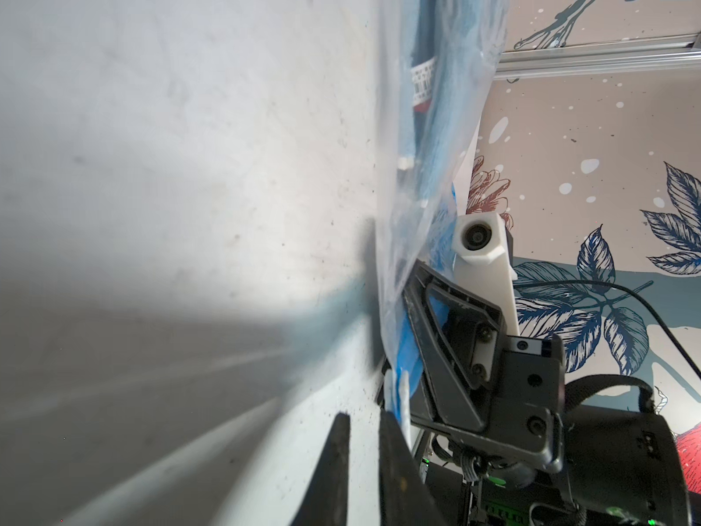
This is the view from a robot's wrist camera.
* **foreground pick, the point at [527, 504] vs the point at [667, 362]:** The point at [527, 504].
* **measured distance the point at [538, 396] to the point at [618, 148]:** 0.696 metres.
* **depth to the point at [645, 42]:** 0.561 metres.
